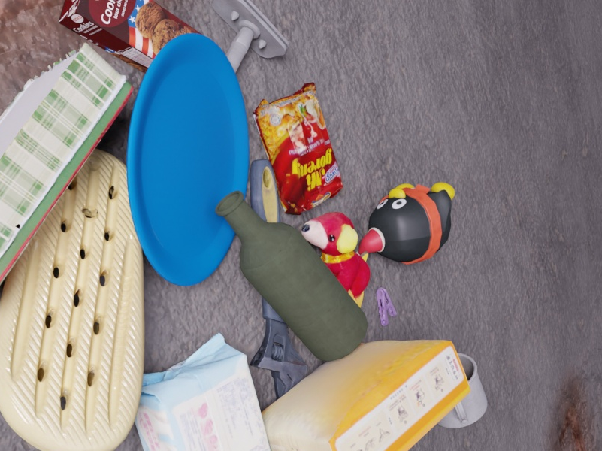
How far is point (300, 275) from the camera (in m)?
0.665
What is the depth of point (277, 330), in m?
0.738
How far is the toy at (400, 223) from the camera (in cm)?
86.5
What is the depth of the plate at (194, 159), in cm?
63.1
